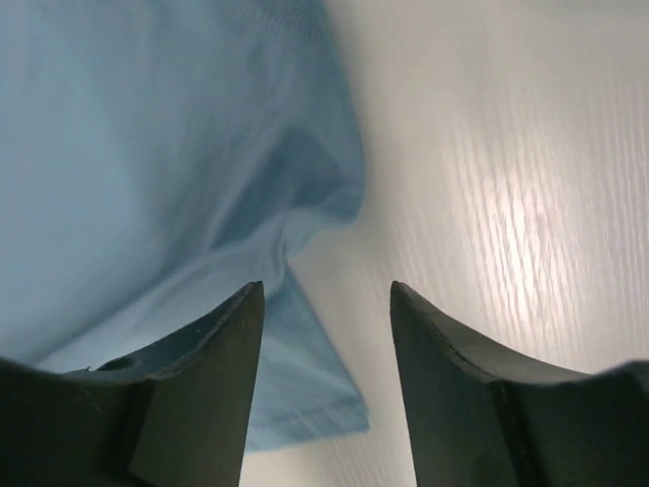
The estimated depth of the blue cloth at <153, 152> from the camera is 20.1 cm.
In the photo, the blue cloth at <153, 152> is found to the left of the gripper.
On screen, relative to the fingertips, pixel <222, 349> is lower.
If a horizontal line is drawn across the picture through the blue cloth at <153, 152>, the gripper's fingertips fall below it.
